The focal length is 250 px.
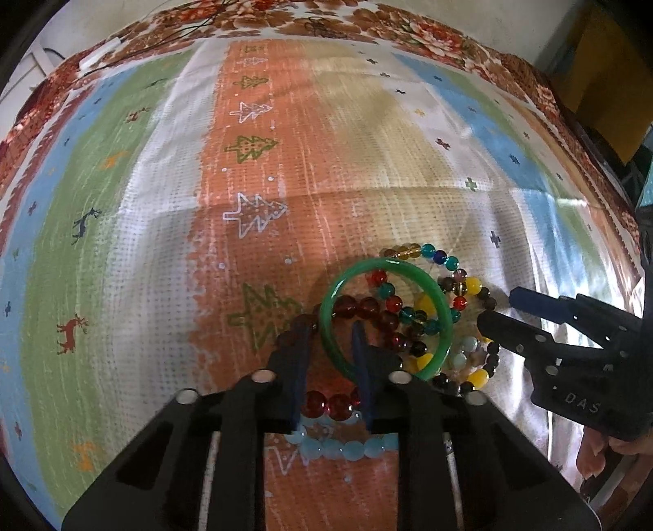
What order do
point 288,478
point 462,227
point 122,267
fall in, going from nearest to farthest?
point 288,478 < point 122,267 < point 462,227

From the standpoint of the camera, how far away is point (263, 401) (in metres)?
0.069

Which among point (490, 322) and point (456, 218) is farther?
point (456, 218)

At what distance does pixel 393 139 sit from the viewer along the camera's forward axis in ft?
0.683

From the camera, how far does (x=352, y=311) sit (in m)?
0.136

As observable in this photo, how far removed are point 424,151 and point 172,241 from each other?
0.224 m

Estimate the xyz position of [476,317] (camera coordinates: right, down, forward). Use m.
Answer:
(0.100, 0.033, 0.150)

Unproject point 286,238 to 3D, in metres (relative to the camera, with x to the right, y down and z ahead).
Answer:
(-0.027, -0.019, 0.150)

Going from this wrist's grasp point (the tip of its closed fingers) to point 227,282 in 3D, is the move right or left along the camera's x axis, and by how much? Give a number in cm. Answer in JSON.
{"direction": "left", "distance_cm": 5.8}

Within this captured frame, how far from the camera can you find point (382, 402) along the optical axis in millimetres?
68

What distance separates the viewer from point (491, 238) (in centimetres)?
18.0

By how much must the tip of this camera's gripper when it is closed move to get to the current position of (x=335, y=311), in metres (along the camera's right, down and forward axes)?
(0.003, -0.013, 0.004)

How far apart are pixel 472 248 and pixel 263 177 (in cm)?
16.6

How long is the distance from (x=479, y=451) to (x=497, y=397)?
12.3cm

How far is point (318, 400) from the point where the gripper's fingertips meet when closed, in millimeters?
35

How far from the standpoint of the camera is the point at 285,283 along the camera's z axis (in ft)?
0.454

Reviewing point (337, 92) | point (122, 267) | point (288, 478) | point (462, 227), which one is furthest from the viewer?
point (337, 92)

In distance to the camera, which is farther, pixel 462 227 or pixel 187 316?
pixel 462 227

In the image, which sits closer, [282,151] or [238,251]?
[238,251]

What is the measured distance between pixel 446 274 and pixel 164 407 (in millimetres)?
170

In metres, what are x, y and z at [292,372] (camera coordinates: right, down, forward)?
(-0.014, 0.036, 0.082)

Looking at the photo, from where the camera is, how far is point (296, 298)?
136mm

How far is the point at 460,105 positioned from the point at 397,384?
410 millimetres

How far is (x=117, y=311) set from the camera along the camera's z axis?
10.7 centimetres

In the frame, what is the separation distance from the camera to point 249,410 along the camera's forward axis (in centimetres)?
6.1

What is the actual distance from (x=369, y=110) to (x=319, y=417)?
272mm

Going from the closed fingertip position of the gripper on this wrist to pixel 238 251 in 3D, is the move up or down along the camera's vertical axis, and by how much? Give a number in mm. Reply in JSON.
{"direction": "up", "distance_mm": 46}
